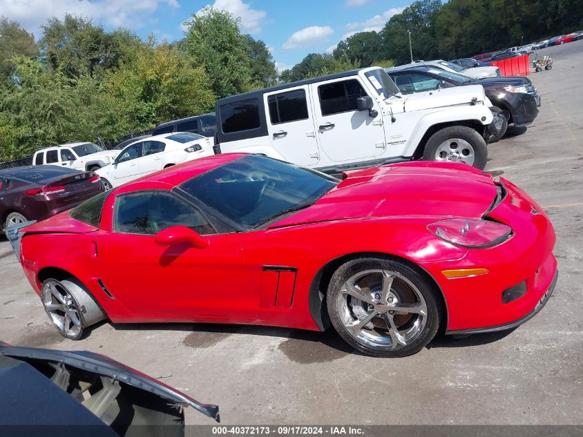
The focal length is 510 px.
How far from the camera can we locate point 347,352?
3.64 m

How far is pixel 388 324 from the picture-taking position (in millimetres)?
3401

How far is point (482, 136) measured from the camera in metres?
8.65

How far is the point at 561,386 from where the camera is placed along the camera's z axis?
2.84m

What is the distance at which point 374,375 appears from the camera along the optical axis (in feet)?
10.8

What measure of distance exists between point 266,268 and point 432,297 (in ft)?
3.75

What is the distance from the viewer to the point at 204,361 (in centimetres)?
394

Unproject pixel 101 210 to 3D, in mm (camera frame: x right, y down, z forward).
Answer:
(-1730, -69, 4639)

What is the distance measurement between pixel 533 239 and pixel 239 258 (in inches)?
78.0

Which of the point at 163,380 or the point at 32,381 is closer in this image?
the point at 32,381

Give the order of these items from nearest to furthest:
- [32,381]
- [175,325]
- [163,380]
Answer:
1. [32,381]
2. [163,380]
3. [175,325]

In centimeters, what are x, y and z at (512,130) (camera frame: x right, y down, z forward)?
(526, -208, 1213)

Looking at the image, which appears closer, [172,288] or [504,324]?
[504,324]

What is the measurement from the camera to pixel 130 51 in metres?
36.8

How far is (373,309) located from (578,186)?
15.4 feet

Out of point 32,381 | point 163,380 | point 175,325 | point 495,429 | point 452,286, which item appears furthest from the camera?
point 175,325

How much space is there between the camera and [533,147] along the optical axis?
32.4ft

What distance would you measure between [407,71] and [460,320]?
9906 mm

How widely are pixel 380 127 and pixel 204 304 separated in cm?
548

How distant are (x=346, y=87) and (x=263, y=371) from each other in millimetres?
6172

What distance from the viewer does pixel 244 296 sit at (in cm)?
377

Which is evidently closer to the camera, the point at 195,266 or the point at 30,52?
the point at 195,266

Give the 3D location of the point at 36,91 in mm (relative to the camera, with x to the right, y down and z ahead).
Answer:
(-11957, -5971, 23976)
